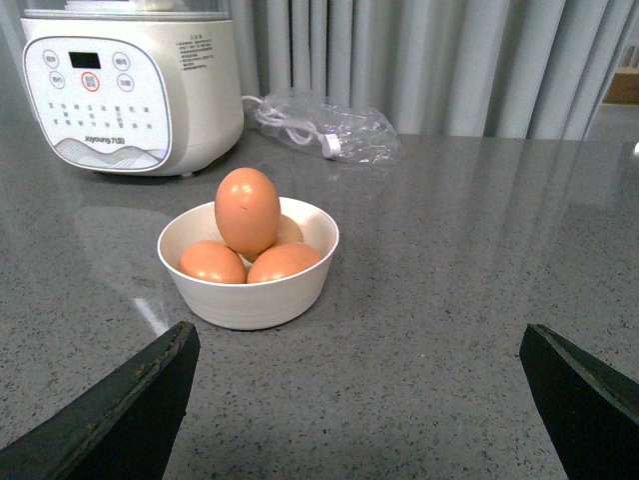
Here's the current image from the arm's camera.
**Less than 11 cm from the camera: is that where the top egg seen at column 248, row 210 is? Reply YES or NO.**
NO.

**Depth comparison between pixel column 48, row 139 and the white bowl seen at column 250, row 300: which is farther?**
Pixel column 48, row 139.

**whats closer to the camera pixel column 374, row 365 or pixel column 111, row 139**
Pixel column 374, row 365.

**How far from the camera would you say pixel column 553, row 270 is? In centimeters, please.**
Around 32.0 cm.

